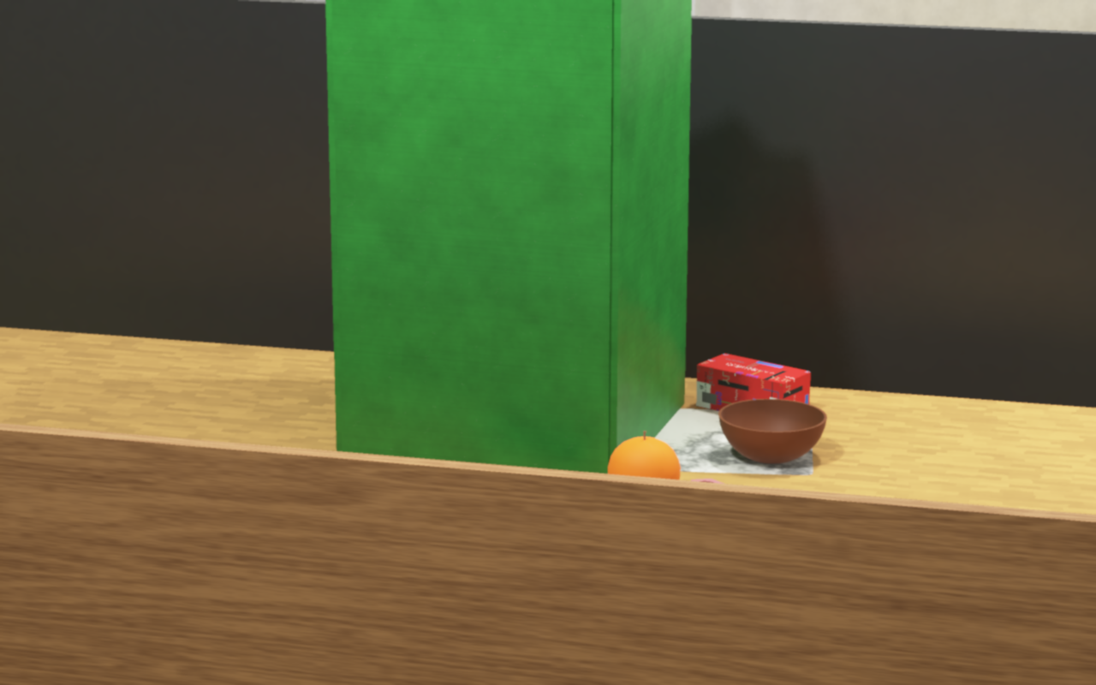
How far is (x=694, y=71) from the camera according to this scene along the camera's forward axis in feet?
10.963

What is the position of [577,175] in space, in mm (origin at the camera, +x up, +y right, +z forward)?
(184, 33, 2722)

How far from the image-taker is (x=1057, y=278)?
3.299 m

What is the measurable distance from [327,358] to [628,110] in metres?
0.731

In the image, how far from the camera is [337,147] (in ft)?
9.188

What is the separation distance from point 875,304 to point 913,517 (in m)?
1.055

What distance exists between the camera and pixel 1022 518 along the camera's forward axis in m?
2.316

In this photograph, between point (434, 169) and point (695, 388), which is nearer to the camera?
point (434, 169)

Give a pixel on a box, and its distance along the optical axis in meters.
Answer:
[747,382], 3.026 meters

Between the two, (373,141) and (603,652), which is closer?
(603,652)

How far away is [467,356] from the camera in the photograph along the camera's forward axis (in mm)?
2822

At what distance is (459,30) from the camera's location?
2.718 metres

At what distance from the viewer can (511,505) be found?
2.440 metres

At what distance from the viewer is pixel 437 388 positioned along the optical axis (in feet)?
9.331

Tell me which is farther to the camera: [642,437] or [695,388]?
[695,388]

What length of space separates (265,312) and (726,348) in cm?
68.0

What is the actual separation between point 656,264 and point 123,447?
702 mm

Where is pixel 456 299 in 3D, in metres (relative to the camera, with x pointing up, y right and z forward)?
(0.049, -0.103, 2.807)
